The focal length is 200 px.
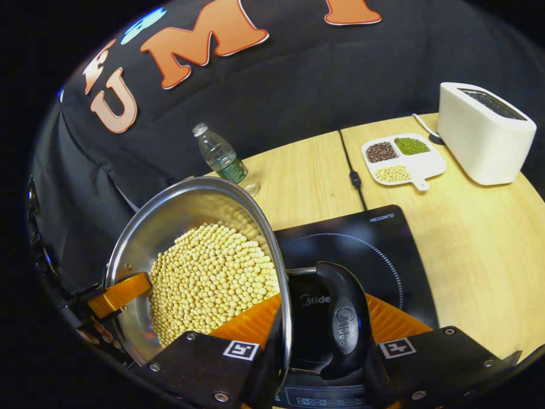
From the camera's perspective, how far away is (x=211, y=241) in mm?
202

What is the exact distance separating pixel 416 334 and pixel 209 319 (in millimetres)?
164

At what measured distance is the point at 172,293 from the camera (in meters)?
0.182

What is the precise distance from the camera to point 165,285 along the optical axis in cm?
19.3

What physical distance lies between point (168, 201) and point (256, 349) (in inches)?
7.55

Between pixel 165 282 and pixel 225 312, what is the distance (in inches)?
3.97

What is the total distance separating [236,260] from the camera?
0.178 metres

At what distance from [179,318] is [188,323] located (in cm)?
1.7

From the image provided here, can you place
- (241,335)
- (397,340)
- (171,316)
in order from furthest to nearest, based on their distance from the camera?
(171,316), (241,335), (397,340)

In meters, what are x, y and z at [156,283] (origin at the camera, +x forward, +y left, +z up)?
(0.202, 0.154, -0.109)

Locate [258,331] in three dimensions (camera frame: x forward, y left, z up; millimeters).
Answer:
(76, 10, -67)

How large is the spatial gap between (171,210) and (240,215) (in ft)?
0.313

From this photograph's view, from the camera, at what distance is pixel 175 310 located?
168 mm

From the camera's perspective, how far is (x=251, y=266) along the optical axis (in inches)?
6.53

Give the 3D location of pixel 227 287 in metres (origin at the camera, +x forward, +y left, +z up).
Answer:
(0.161, 0.044, -0.082)

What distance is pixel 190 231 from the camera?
22.4 centimetres

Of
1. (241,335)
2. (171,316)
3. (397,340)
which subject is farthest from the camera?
(171,316)

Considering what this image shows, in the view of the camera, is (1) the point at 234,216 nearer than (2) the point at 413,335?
No

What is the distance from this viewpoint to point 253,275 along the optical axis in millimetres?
159

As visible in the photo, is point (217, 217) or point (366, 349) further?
point (217, 217)

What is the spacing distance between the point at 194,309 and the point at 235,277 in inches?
2.41

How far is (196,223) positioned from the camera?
0.220 meters

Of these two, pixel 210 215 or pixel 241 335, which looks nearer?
pixel 241 335
